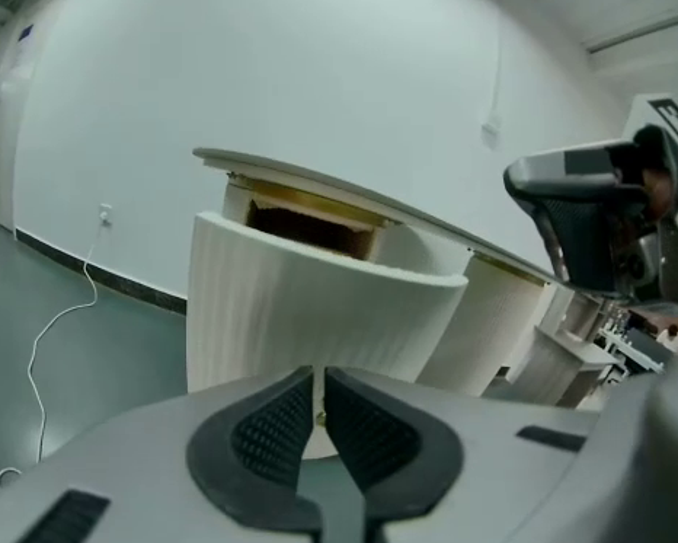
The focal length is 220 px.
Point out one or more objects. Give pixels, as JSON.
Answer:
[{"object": "thin slit", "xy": [312, 230]}]

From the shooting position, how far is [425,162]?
87.8cm

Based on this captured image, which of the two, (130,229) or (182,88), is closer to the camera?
(182,88)

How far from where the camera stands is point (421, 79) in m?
0.76

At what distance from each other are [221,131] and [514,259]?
1.13 m

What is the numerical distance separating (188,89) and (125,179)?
546 millimetres

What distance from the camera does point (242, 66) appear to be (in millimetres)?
666

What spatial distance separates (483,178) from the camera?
0.92m

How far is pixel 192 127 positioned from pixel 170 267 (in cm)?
67.8

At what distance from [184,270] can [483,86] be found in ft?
5.75

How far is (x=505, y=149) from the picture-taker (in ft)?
2.90

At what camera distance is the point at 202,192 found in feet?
2.71

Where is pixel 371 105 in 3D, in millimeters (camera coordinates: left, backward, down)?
(-151, -783, -700)

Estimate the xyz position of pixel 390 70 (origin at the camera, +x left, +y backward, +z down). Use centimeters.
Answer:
(-24.6, -73.6, -87.2)

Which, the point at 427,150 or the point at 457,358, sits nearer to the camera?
the point at 457,358

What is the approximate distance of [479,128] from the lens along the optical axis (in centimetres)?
84.5

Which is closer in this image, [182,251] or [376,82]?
[376,82]

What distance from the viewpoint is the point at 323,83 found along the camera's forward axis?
73.5 centimetres
